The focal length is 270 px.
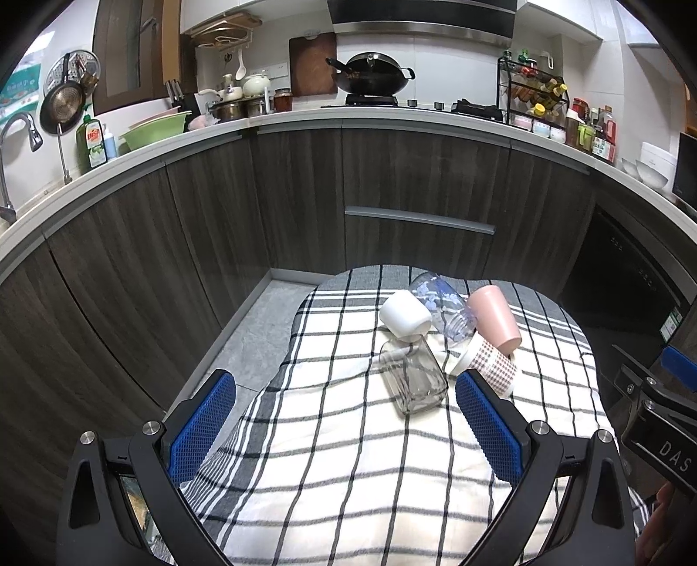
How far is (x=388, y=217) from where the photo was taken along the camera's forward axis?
0.999 m

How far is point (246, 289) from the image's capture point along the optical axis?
1.135 metres

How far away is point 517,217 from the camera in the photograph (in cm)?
83.3

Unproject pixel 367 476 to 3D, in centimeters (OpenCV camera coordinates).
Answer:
(2.6, 21.4, 26.3)

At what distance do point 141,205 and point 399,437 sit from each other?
0.765 meters

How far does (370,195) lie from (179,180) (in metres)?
0.677

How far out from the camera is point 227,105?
1.114 metres

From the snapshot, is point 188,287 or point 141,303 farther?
point 188,287

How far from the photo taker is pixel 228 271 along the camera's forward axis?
3.242 ft

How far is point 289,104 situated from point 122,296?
1250mm

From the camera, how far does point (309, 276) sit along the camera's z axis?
4.247ft

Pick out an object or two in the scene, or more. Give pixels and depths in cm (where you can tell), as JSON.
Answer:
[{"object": "counter", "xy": [306, 113], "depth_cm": 78.3}, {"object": "green bottle", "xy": [91, 140]}, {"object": "checked cloth", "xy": [348, 469], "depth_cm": 27.1}]

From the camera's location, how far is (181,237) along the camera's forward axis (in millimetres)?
702

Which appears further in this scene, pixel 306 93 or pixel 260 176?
pixel 306 93

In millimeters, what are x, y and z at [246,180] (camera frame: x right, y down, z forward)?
(-405, -474, 971)

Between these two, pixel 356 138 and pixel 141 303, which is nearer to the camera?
pixel 141 303

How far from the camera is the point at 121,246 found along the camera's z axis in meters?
0.485

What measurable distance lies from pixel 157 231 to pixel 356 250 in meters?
0.781
